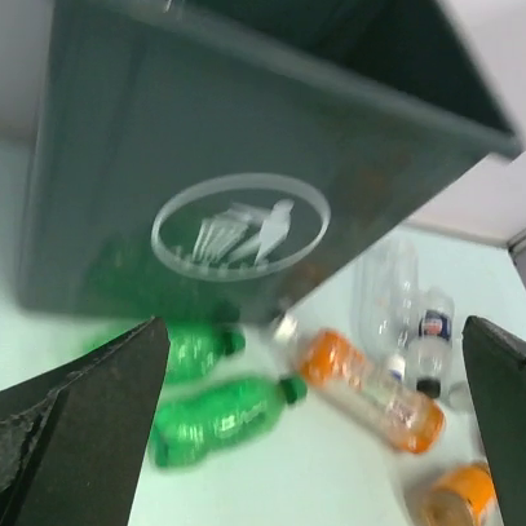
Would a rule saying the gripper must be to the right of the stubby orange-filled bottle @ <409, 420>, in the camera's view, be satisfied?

no

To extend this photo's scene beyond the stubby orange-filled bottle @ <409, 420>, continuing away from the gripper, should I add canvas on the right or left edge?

right

